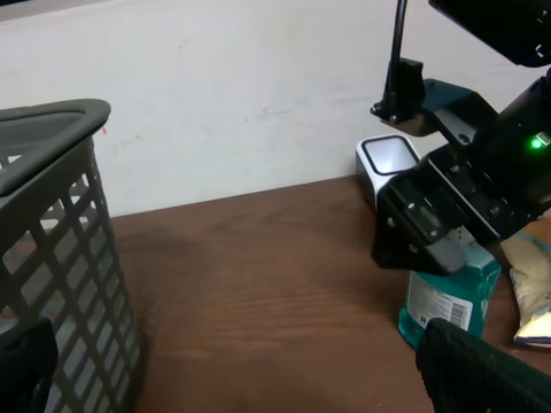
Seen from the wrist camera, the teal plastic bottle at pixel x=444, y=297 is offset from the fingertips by 0.180m right.
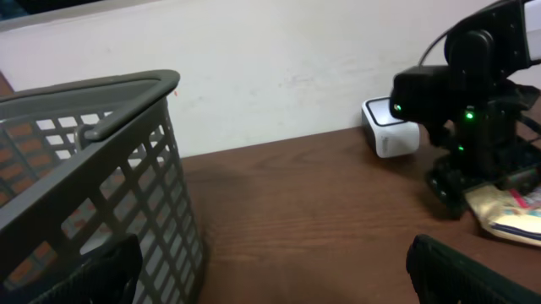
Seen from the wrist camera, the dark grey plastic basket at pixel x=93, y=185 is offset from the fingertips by 0.118m left.
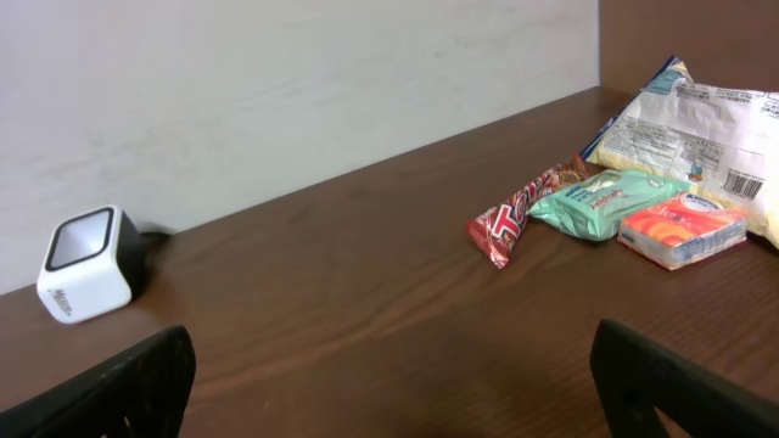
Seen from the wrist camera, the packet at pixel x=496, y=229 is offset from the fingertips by 0.097m right.
